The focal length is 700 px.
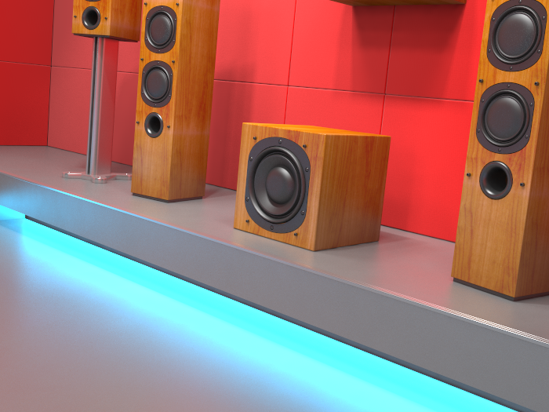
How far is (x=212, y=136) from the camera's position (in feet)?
10.9

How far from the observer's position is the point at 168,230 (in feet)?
7.62

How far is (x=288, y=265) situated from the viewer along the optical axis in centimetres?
196

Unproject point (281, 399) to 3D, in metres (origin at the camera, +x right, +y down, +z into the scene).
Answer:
(0.02, 0.46, 1.67)

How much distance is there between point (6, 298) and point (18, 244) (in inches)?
28.7

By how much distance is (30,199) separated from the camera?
9.70 feet

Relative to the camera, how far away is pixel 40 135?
4340 mm

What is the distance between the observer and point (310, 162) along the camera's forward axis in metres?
2.11

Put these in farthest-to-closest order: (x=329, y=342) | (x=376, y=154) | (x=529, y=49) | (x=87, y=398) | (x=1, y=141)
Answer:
(x=1, y=141)
(x=376, y=154)
(x=329, y=342)
(x=529, y=49)
(x=87, y=398)

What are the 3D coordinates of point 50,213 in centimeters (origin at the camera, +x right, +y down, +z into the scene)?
(-92, 3, 284)

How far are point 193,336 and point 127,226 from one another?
2.04 feet

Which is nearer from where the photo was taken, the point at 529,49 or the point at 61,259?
the point at 529,49

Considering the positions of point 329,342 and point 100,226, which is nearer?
point 329,342

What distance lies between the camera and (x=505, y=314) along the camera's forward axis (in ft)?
5.45

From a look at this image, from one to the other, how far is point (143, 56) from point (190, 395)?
5.05 feet

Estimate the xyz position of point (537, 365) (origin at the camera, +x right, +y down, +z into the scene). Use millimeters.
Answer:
(558, 337, 1486)

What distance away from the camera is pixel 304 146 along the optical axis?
6.94ft

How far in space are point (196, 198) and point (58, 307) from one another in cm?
87

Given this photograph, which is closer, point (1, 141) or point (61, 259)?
point (61, 259)

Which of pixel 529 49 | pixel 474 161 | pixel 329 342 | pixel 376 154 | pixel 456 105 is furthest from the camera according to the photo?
pixel 456 105

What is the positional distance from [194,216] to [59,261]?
59 cm

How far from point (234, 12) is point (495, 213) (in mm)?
1808

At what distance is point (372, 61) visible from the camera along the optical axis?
2.67 meters
